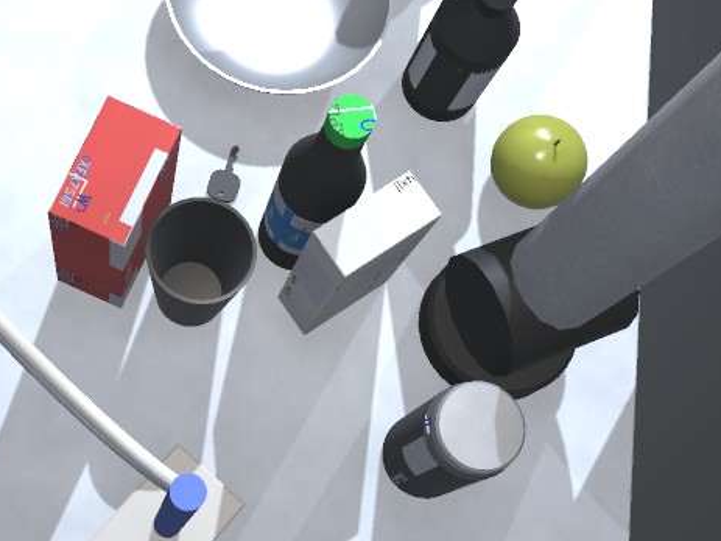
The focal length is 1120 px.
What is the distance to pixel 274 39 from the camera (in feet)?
3.194

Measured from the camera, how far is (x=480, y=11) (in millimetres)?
860

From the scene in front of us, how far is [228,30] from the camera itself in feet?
3.170

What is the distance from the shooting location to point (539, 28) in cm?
103.6

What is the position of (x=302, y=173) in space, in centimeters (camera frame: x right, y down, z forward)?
(-4.0, -6.6, 77.3)

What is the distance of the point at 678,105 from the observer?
0.577 m

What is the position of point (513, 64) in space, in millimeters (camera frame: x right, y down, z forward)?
(133, -181, 1020)

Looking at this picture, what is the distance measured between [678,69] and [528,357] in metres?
1.413

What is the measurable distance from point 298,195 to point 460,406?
182mm

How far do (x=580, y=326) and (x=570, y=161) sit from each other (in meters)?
0.171

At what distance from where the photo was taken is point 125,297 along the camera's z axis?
87.0 cm

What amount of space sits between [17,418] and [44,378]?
220 millimetres

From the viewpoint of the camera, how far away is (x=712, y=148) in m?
0.551

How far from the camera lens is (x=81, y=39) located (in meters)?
0.940

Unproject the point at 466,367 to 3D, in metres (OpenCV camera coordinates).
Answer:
(0.082, 0.075, 0.890)

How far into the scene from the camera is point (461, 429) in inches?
29.73
